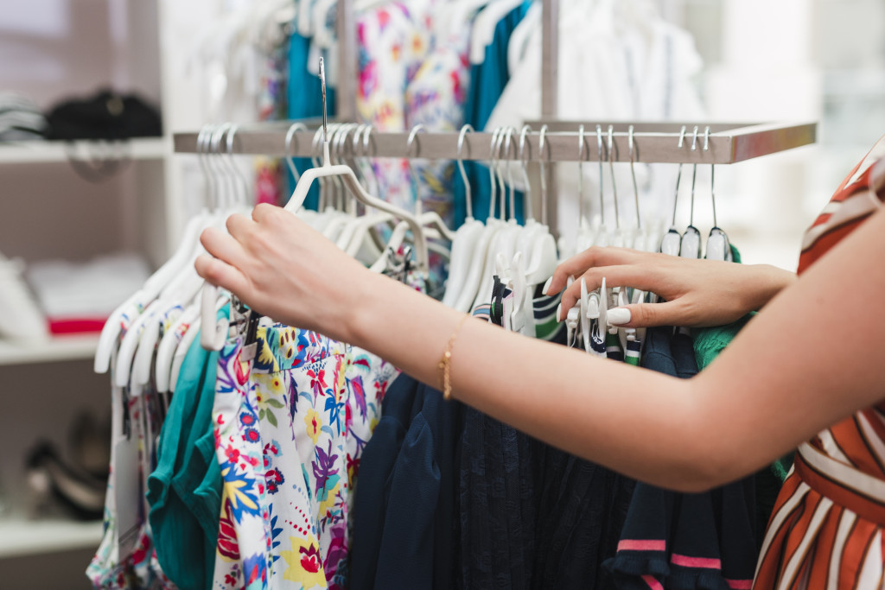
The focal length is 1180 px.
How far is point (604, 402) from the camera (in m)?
0.877
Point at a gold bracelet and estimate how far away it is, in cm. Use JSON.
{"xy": [448, 362], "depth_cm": 91.1}
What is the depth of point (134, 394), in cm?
120.2
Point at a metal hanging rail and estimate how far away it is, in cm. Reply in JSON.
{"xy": [555, 143], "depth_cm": 118.2}
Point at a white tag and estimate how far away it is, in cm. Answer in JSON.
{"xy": [126, 491], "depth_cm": 124.6}
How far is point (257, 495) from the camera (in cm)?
104.7
